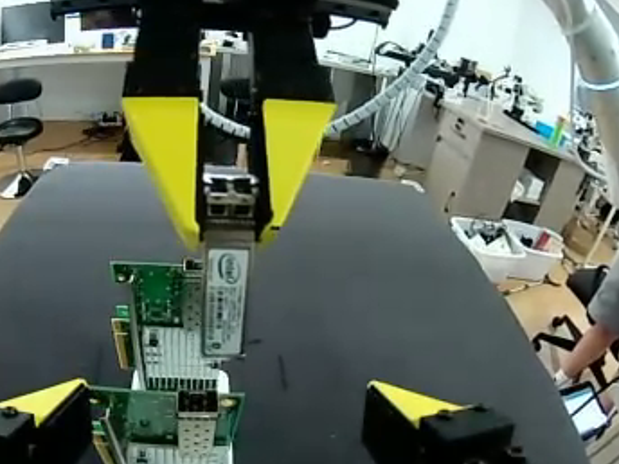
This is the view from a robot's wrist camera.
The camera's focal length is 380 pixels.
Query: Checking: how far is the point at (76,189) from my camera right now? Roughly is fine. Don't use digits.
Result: Forty-nine centimetres
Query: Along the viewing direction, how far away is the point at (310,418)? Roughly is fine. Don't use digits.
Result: Twenty-nine centimetres
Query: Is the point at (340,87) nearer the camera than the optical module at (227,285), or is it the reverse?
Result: The optical module at (227,285)
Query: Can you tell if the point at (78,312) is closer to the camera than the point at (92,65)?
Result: Yes
